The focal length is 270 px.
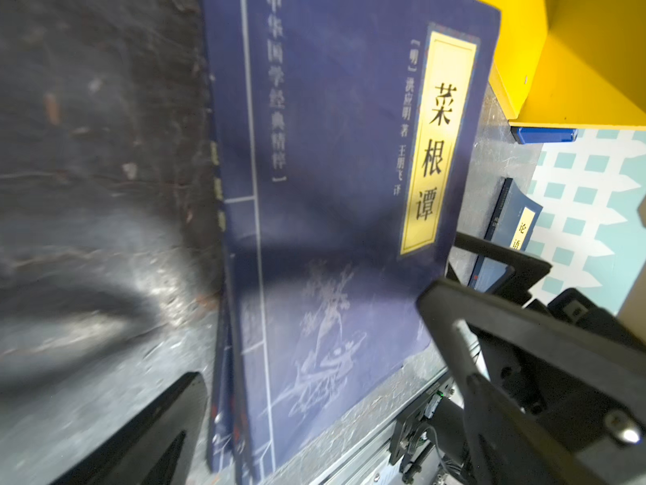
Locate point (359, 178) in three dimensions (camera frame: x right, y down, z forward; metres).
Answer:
(0.015, -0.024, 0.106)

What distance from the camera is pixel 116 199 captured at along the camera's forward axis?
87mm

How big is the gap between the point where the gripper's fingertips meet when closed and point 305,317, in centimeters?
2.6

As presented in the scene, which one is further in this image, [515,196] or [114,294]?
[515,196]

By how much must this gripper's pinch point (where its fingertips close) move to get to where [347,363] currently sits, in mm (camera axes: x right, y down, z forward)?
(10, 11, 46)

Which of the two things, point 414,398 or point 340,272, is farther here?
point 414,398

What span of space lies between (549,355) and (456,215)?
0.08 m

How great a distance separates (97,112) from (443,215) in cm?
15.3

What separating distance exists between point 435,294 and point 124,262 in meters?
0.12

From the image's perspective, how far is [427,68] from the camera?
0.11 m

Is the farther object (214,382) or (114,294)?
(214,382)

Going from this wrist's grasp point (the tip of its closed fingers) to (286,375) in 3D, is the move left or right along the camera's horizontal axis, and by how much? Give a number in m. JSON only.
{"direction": "left", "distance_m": 0.018}

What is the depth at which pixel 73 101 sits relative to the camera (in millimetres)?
74

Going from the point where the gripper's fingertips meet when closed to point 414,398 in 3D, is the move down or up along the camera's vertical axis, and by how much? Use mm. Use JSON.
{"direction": "down", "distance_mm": 151}

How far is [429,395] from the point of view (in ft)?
1.29

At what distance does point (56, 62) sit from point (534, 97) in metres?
0.43

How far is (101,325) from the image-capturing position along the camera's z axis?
9.4cm

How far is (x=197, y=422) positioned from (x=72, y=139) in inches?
3.56

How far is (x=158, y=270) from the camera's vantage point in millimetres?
101

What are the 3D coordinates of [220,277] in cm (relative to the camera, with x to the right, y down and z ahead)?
(-4.4, 1.4, 11.9)

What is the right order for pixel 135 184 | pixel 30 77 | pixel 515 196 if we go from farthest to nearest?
pixel 515 196, pixel 135 184, pixel 30 77

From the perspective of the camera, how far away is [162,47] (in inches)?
3.27

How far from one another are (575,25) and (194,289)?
0.46 m

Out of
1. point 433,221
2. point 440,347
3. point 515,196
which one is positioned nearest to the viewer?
point 440,347

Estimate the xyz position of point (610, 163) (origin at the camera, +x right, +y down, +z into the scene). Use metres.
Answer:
(0.550, -0.142, 0.496)

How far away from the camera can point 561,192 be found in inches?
21.41

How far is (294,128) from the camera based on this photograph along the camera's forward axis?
0.08m
